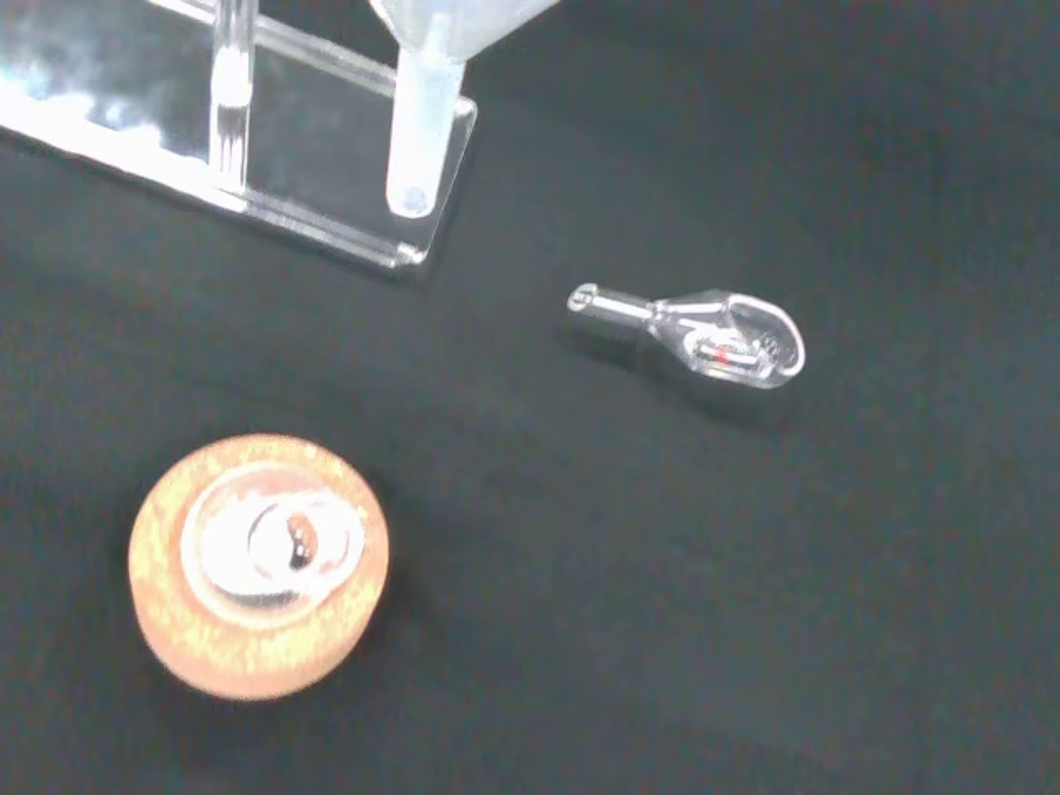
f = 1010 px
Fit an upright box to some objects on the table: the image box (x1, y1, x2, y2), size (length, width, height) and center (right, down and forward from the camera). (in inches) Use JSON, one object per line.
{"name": "round wooden stand", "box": [129, 436, 389, 701], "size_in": [3.2, 3.0, 1.5], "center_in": [-3.4, 2.2, 12.9]}
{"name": "small clear glass flask", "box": [566, 283, 805, 389], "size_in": [4.1, 1.2, 0.9], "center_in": [2.7, -1.2, 17.2]}

